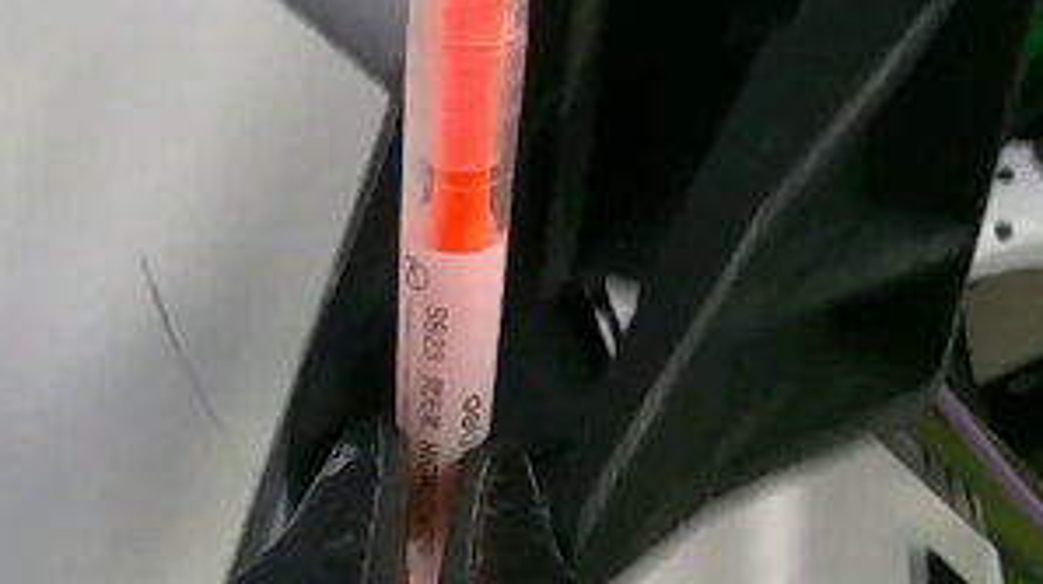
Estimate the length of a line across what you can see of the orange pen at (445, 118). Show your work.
Actual size: about 1.0 cm
Edge pixels: (402, 116), (517, 123)
Apparent size = sqrt((517 - 402)^2 + (123 - 116)^2) = 115 px
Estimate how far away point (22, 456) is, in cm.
49.3
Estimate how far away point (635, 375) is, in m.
0.142
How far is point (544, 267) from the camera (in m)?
0.208
